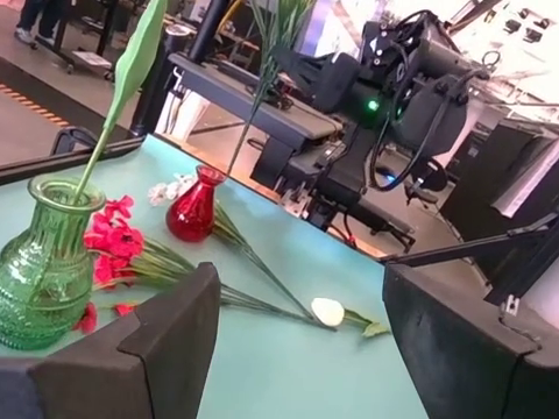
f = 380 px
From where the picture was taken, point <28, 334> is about 10.6 inches away.
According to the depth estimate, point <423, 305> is 3.3 inches from the camera.
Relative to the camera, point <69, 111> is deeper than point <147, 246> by 101.4 inches.
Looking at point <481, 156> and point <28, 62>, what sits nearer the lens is point <28, 62>.
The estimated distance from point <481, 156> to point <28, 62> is 199.8 inches.
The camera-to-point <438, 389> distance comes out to 3.1 inches.
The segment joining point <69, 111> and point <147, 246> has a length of 122.9 inches.
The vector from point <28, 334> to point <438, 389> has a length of 11.6 inches.
